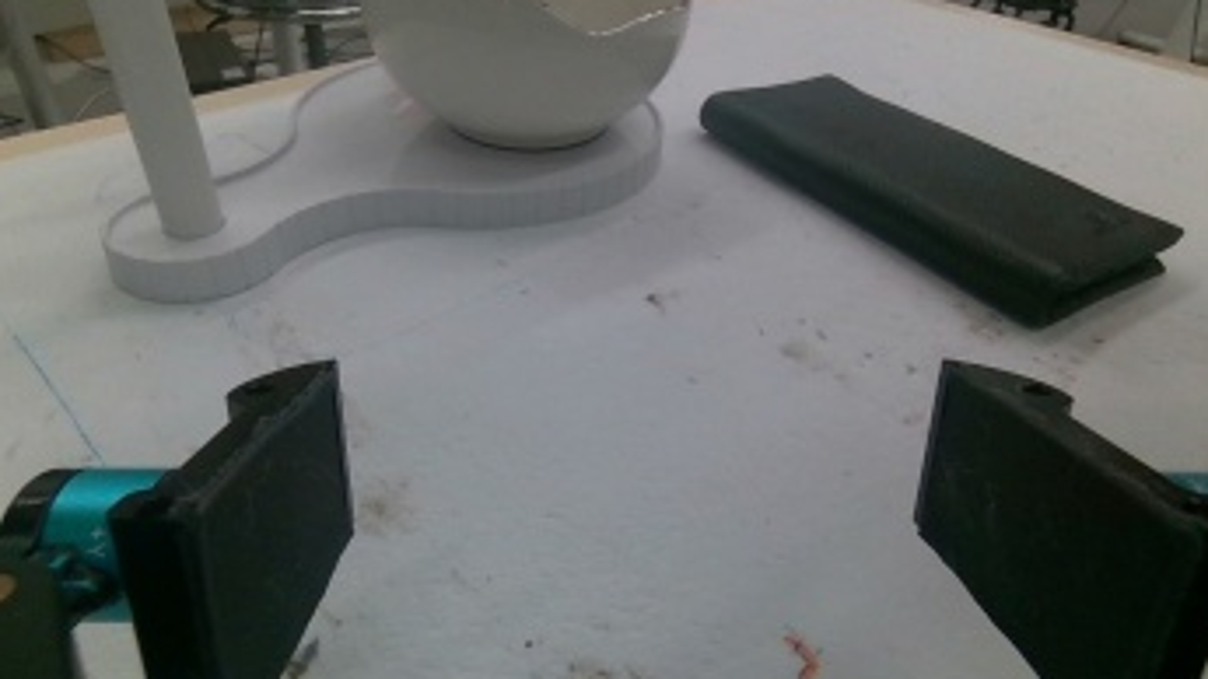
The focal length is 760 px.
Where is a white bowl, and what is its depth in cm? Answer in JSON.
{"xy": [526, 54], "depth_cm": 27.4}
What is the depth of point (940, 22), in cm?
57.4
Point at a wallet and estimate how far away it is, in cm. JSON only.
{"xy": [1024, 236], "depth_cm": 28.1}
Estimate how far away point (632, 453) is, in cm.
21.3
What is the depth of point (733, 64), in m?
0.47
